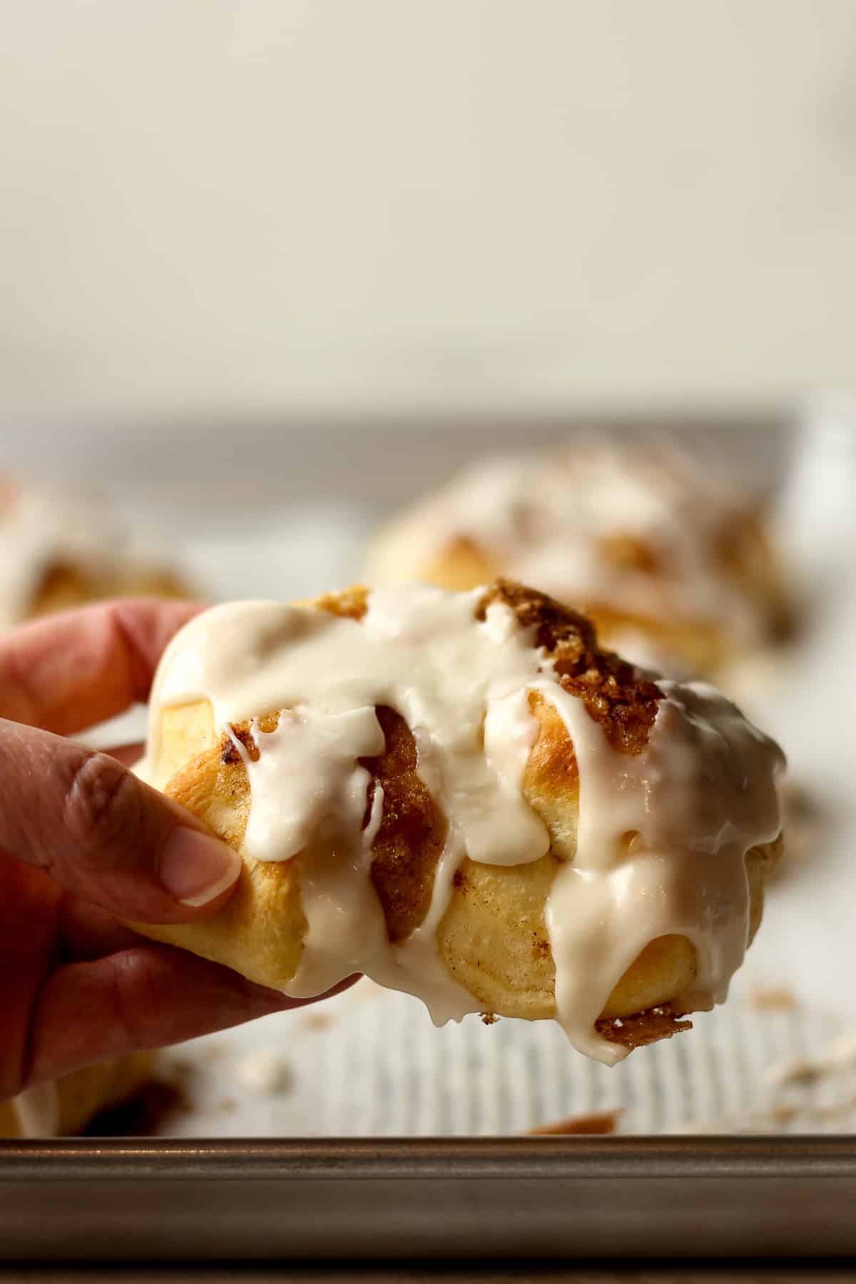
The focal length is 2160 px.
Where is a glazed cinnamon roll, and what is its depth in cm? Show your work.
Position in the image: (469, 808)
Edge pixels: (150, 710), (761, 895)
Size in the image = √((761 - 150)² + (895 - 710)²) = 638 px
Physical size ≈ 9.0 cm
Distance from the camera = focal length · physical size / size in the image = 2160 · 9.0 / 638 = 30.5 cm
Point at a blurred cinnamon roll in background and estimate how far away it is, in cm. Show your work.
Position in the image: (606, 548)
Edge pixels: (406, 510), (783, 583)
Size in the image = √((783 - 406)² + (583 - 510)²) = 384 px
Physical size ≈ 10.1 cm
Distance from the camera = focal length · physical size / size in the image = 2160 · 10.1 / 384 = 56.8 cm
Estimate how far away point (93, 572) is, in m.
0.554
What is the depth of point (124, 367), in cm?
77.1
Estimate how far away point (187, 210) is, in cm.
74.9
